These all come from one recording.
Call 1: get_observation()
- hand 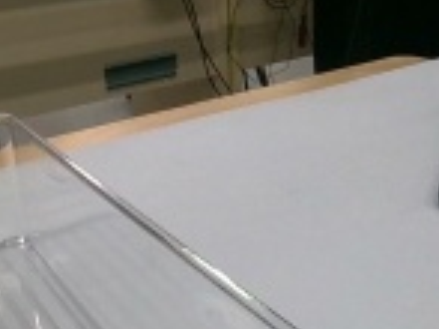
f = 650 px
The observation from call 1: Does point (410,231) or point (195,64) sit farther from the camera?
point (195,64)
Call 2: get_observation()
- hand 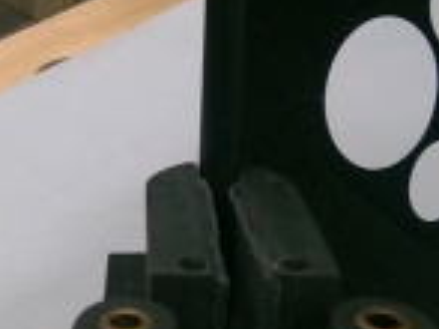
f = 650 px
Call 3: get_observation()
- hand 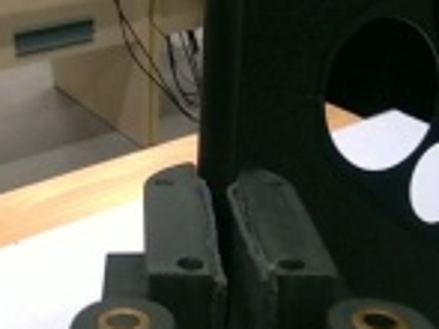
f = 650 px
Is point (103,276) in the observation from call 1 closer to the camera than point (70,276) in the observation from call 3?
yep
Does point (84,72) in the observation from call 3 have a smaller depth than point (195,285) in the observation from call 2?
nope
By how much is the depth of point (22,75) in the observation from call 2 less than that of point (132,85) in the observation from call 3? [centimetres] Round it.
137
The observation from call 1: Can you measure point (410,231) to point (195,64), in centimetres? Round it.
149
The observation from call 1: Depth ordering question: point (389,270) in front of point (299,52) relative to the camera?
yep
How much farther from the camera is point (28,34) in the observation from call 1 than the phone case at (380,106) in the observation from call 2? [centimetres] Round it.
110
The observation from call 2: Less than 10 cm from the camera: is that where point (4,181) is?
nope
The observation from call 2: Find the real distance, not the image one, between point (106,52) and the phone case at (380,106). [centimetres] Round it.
19
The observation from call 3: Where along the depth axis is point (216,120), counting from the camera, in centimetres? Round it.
9
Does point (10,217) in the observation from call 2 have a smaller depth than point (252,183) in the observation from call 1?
yep
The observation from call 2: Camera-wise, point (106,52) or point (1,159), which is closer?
point (1,159)
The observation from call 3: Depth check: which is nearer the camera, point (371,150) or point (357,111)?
point (371,150)
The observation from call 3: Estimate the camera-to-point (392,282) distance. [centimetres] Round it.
14
